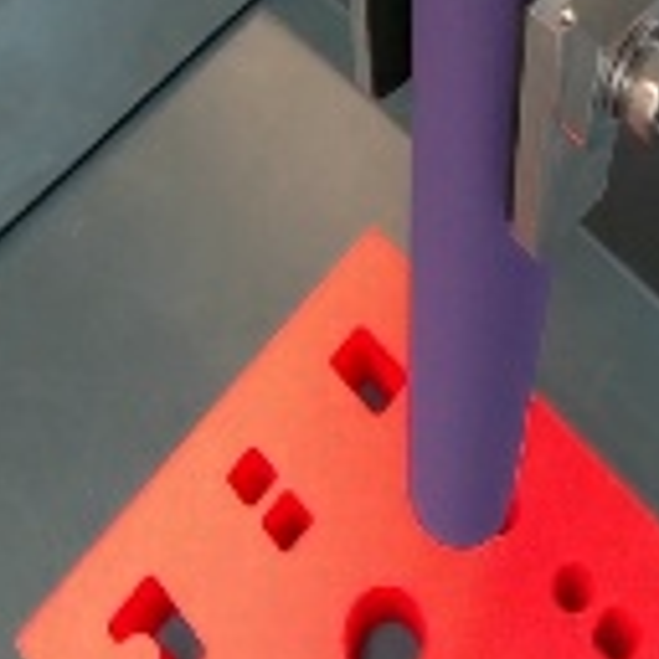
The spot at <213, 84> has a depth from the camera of 0.56 meters.
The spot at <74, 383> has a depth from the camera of 0.48 meters.
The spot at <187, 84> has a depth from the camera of 0.56 meters.
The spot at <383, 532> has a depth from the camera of 0.38 meters.
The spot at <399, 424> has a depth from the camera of 0.40 meters.
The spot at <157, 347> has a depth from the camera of 0.49 meters.
